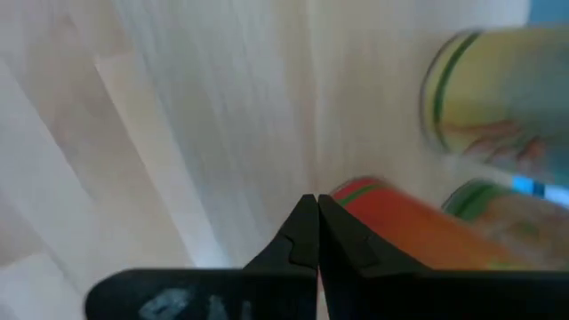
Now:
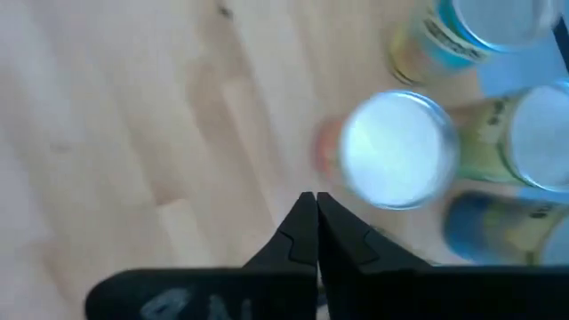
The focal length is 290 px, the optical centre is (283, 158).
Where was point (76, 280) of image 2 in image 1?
out of view
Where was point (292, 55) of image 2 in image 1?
[264, 99]
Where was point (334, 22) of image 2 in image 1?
[354, 30]
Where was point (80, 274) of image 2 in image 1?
out of view
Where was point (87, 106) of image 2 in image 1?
out of view
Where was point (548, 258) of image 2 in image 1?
out of view
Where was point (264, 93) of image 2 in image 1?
[201, 182]
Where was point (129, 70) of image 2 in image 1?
out of view
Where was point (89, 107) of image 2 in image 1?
out of view
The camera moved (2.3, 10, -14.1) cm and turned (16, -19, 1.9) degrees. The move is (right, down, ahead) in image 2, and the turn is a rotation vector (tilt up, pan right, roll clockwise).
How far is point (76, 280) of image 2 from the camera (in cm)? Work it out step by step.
In image 1: out of view, so can't triangulate
Depth ≈ 38.4 cm
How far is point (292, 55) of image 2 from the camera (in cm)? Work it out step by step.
In image 1: (264, 99)
Lens distortion: small
Without the rotation = (264, 99) rotated by (-16, 19, -1.9) degrees = (362, 180)
Shift in y = 180 − 55 = 125 px
Pixels from centre = 180 − 158 = 22 px
Depth = (focal length × move down − pixels from centre × move ahead) ÷ shift = (290 × 10 − 22 × (-14.1)) ÷ 125 = (2900 − (-310.2)) ÷ 125 = 3210.2 ÷ 125 = 25.7 cm
